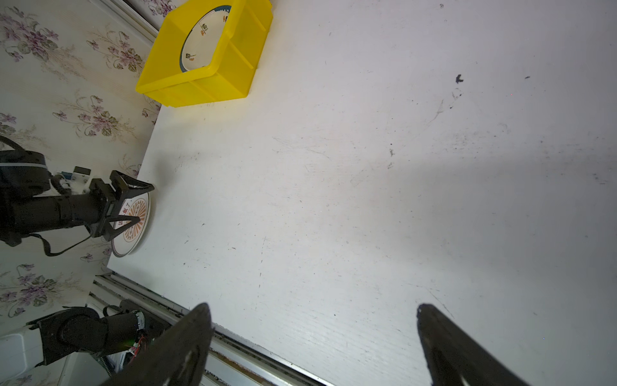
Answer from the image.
please estimate depth for the point at 450,161
Answer in centimeters.
25.4 centimeters

Work out how far the point at 565,27 is from the camera's viewpoint. Answer in centimeters.
23.4 centimeters

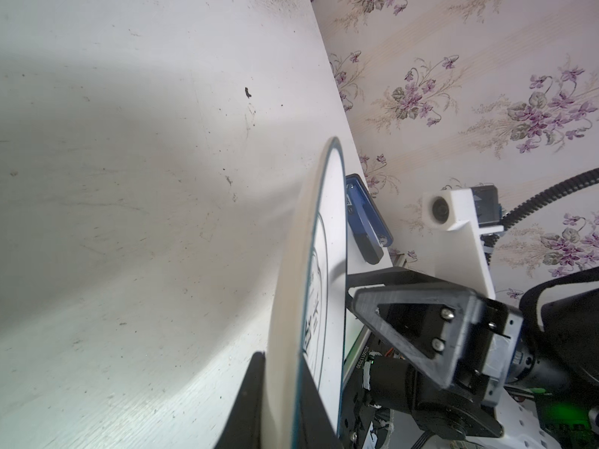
please estimate depth for the point at 145,47
Answer in centimeters.
20.9 centimeters

Work out how far the point at 246,30 is from the camera's viewpoint. Answer in centimeters.
32.2 centimeters

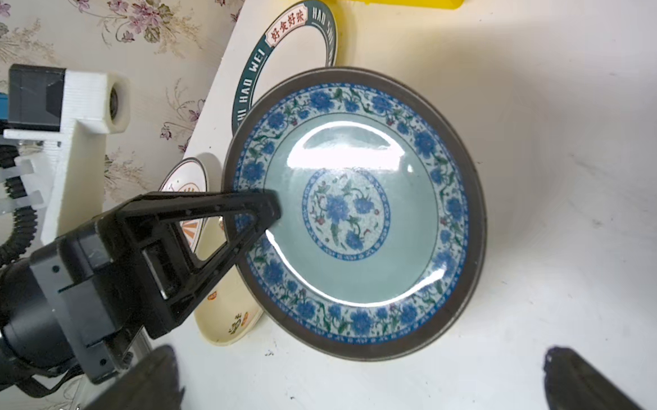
please estimate depth for the point at 97,221
Answer in centimeters.
18.8 centimeters

Work out how far the point at 253,182 is from the camera's viewpoint. Answer in centimeters.
22.9 centimeters

